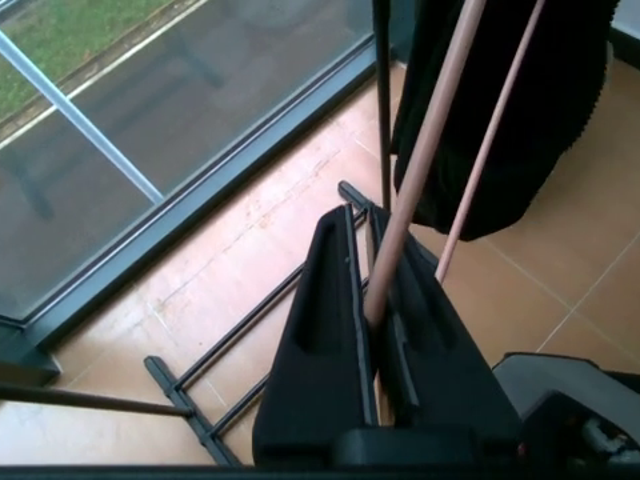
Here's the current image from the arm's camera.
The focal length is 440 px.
**The point at (634, 274) and the point at (367, 74): which one is nearer to the camera?**
point at (634, 274)

**How far is the point at (170, 448) from where the picture was taken (centimeters)? Leave out the unit.**
112

**I want to know how far the point at (554, 270) is from the camera. In centimeters, please. Leave out the unit.**
118

**Which would the camera see as farther away: the point at (371, 88) or the point at (598, 226)?**
point at (371, 88)

**How much distance separates the camera from the point at (310, 194) (centimeters)? Leave out the unit.**
138

**distance the point at (310, 194) and the point at (598, 226)
In centimeters, please. Leave out the unit.**
84

